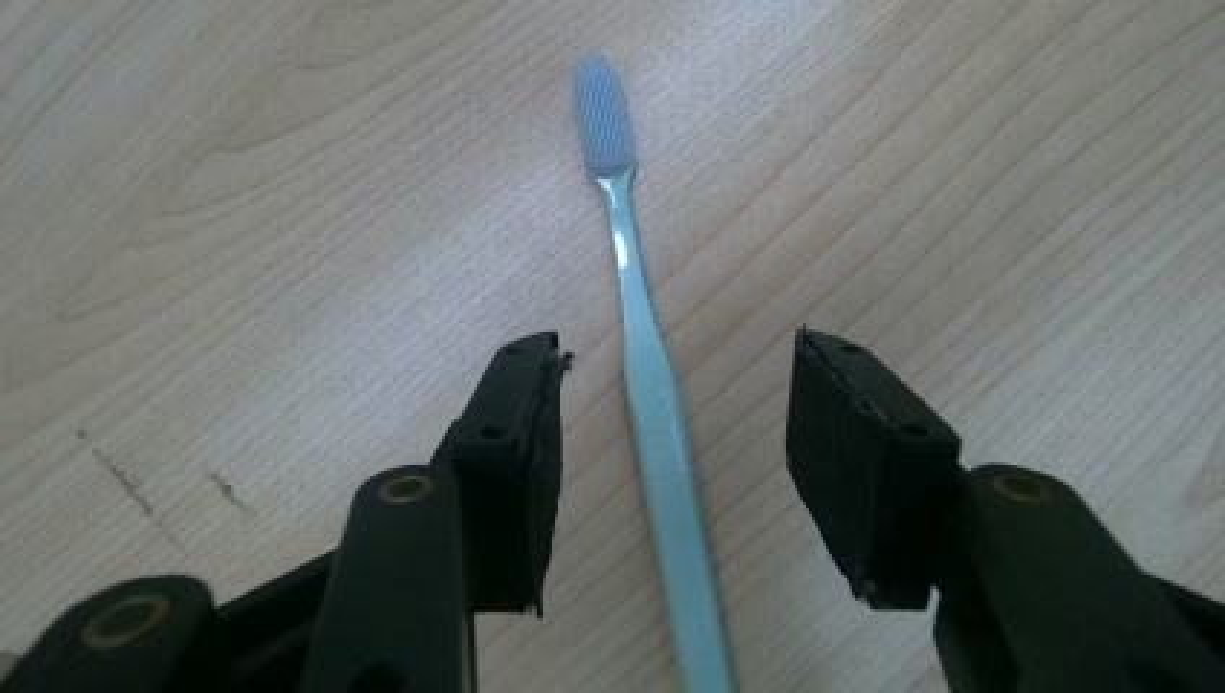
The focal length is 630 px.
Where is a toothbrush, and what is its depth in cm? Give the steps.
Location: (657, 417)
Edges: (626, 377), (671, 369)
Apparent size = sqrt((671 - 626)**2 + (377 - 369)**2) = 46 px
True size ~ 1.1 cm
Depth = focal length * true size / apparent size = 630 * 1.1 / 46 = 15.1 cm
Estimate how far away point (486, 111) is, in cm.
15.7
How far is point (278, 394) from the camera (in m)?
0.17
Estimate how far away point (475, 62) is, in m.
0.16
